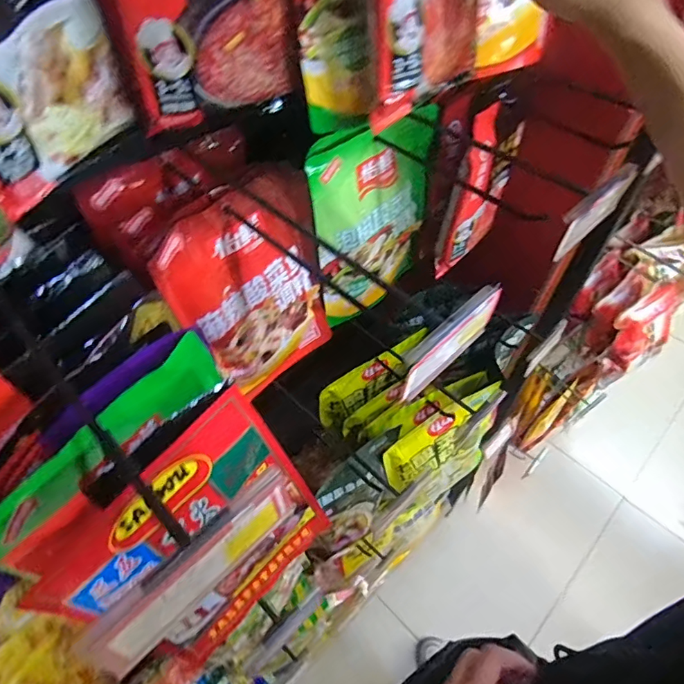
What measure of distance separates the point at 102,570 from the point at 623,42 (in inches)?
18.79

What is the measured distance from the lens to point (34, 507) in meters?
0.287

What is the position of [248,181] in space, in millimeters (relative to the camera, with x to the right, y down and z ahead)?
(-90, -155, 457)

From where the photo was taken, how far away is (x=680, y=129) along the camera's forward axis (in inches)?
13.13

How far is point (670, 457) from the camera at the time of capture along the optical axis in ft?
4.905

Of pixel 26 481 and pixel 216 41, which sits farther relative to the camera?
pixel 216 41

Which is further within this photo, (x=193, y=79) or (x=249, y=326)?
(x=249, y=326)

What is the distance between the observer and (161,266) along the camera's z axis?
0.405 m

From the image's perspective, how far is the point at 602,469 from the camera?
1.648 meters

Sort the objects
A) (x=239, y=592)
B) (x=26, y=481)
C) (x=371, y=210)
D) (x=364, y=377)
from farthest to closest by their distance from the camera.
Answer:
(x=364, y=377)
(x=371, y=210)
(x=239, y=592)
(x=26, y=481)

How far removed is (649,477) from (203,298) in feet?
5.446

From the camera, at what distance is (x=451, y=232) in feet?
2.102

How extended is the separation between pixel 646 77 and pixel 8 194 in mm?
447

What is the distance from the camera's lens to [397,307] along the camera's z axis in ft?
2.754

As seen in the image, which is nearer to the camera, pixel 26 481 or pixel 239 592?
pixel 26 481

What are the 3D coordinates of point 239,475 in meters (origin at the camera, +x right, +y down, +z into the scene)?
(-0.073, 0.094, 0.340)

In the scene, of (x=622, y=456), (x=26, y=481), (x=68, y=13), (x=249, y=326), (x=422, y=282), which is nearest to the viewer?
(x=26, y=481)

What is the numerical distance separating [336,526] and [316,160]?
0.525 m

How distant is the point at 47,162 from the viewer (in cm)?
34.3

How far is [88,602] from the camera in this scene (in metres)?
0.287

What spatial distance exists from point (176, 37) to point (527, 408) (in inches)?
37.74

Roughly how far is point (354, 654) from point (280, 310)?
1203mm

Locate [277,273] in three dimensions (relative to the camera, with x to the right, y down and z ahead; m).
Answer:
(-0.068, -0.072, 0.503)
